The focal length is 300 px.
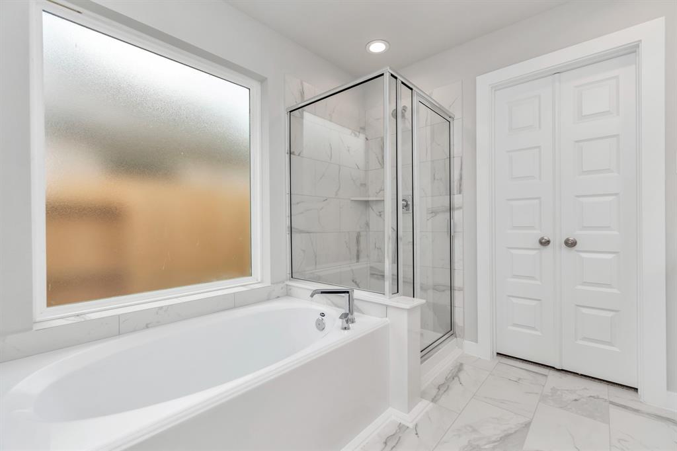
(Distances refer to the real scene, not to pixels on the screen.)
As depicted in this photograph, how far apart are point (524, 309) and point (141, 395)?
2.44m

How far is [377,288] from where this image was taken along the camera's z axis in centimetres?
183

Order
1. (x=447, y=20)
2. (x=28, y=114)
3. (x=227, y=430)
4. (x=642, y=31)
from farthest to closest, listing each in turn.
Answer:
(x=447, y=20) > (x=642, y=31) > (x=28, y=114) > (x=227, y=430)

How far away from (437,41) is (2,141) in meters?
2.72

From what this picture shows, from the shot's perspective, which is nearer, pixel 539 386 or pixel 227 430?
pixel 227 430

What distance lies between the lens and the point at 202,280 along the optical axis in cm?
199

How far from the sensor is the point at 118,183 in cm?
164

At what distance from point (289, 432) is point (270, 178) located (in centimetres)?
159

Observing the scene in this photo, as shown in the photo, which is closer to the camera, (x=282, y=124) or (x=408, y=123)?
(x=408, y=123)

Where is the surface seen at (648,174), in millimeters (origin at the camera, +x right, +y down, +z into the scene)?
(1768, -292, 1734)

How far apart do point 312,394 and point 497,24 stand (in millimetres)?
2700

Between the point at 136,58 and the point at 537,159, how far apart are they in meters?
2.65

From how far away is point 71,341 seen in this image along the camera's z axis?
1.39 m

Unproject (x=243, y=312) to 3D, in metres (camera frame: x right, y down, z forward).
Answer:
(-0.59, 0.54, 1.88)

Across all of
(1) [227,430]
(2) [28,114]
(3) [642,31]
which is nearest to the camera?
(1) [227,430]

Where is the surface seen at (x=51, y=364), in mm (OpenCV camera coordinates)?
(-1138, 550, 1209)

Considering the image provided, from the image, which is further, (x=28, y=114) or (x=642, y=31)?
(x=642, y=31)

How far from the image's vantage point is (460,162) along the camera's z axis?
247 cm

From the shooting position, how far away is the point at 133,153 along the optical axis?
170cm

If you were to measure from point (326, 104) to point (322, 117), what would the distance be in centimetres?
10

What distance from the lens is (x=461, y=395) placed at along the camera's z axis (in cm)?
185

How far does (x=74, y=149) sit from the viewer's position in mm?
1512

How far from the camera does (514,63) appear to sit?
2232 millimetres
